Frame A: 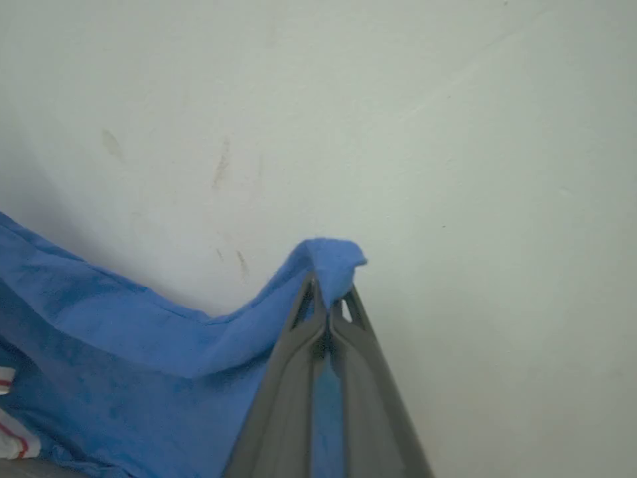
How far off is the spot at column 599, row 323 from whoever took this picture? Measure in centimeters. 16.5 cm
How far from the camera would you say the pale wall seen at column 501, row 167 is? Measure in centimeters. 15.0 cm
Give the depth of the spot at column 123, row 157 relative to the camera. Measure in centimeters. 17.7 cm
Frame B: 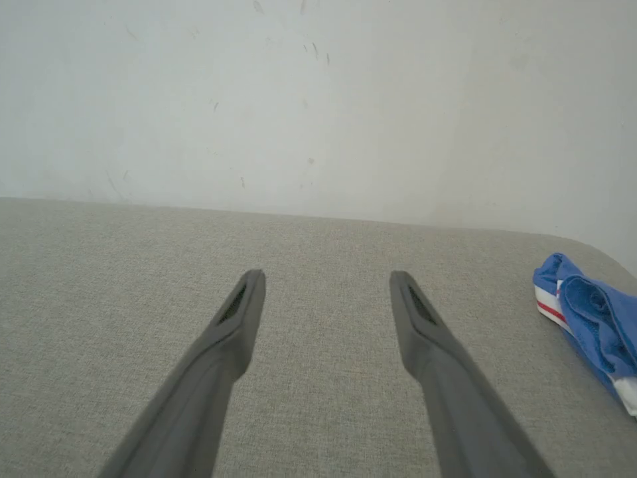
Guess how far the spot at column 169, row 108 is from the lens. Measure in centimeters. 54.2 cm
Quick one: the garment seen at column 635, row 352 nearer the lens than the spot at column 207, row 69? yes
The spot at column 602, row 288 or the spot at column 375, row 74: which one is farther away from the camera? the spot at column 375, row 74
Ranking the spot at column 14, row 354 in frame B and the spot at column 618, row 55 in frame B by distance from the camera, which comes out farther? the spot at column 618, row 55 in frame B
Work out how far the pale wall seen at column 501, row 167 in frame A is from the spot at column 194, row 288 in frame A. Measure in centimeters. 18.5 cm
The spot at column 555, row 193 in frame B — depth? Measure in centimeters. 52.5 cm
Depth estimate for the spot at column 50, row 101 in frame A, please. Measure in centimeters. 17.3 cm
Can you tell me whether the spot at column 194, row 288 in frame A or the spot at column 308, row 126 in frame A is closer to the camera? the spot at column 308, row 126 in frame A
